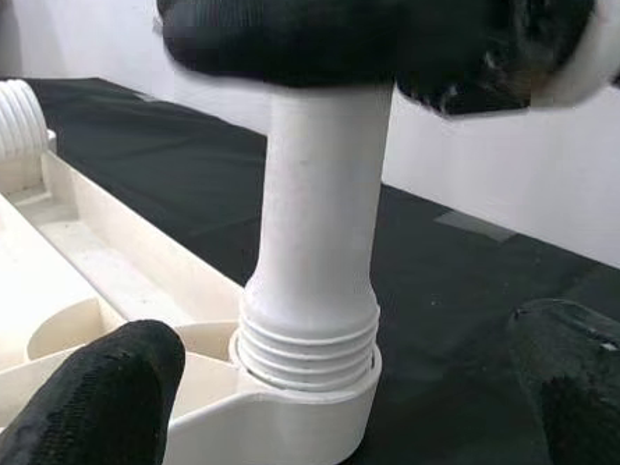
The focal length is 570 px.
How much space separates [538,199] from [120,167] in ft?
1.219

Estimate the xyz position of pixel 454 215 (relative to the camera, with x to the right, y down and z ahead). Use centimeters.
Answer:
(13.2, -1.5, 51.5)

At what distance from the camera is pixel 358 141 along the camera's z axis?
169mm

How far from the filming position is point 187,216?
1.426 feet

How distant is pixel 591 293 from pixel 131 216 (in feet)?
1.023

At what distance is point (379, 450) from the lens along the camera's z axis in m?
0.227

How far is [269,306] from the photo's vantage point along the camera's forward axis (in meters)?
0.196

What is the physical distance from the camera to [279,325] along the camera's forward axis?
19.5 centimetres

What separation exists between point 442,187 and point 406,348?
247 millimetres

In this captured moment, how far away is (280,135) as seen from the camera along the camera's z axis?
0.173m

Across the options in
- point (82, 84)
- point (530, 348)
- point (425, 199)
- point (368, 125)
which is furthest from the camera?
point (82, 84)

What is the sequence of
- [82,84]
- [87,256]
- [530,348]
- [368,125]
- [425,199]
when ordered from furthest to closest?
[82,84] > [425,199] > [87,256] > [368,125] > [530,348]

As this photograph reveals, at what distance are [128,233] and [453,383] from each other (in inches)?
8.17

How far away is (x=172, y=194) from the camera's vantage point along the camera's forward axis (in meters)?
0.480

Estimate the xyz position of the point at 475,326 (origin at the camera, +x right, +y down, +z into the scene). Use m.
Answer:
(0.100, 0.057, 0.336)

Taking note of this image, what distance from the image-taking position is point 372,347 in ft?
0.699

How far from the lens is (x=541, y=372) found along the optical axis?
0.085 metres

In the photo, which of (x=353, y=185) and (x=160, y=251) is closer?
(x=353, y=185)

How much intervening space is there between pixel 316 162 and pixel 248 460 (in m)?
0.114

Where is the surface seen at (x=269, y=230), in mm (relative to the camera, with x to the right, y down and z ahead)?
(-13, 0, 189)

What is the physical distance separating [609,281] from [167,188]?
0.360 metres

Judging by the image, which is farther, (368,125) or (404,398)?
(404,398)

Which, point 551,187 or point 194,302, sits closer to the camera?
point 194,302
